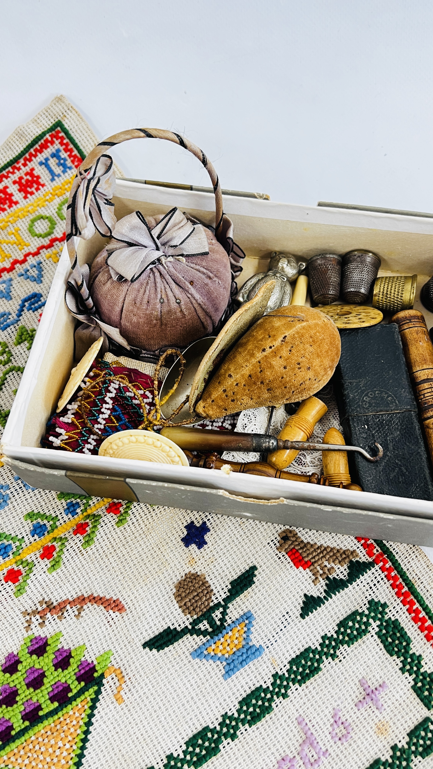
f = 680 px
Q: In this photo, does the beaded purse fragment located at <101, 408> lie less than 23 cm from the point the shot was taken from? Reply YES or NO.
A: NO
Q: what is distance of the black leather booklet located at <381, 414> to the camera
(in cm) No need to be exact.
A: 30 cm
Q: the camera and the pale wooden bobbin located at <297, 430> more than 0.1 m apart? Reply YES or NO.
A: YES
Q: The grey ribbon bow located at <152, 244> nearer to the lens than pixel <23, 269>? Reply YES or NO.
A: YES
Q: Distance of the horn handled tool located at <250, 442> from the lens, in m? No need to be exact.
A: 0.29 m
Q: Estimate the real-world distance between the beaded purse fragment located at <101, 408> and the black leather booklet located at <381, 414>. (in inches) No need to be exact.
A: 5 in
